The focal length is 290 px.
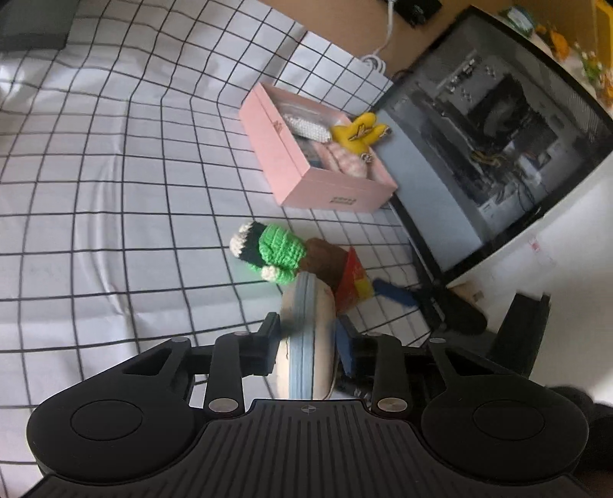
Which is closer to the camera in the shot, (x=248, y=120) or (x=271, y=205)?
(x=271, y=205)

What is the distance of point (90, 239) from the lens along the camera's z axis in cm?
17.7

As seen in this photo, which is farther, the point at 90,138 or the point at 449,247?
the point at 449,247

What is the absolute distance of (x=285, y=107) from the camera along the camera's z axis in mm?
412

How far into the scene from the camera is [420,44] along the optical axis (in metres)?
0.449

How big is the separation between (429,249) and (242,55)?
0.425 m

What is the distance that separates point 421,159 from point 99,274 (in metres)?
0.470

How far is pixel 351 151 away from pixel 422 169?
133mm

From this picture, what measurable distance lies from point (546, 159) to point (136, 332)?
498 mm

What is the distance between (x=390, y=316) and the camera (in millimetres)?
348

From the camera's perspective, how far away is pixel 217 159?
31.9cm

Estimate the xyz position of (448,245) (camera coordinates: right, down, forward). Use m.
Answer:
(0.215, -0.013, 0.406)

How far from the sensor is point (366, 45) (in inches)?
16.59

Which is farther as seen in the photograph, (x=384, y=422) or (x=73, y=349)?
(x=73, y=349)

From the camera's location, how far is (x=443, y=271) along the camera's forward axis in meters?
0.412

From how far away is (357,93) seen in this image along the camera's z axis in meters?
0.474

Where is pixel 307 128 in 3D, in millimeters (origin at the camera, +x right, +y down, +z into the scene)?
(-2, -167, 359)

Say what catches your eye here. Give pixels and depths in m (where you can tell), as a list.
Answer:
- glass-sided computer case [478, 134]
- beige round cushion [306, 306]: 0.146 m
- checked cloth [114, 191]: 0.212 m
- crocheted toy [279, 249]: 0.244 m
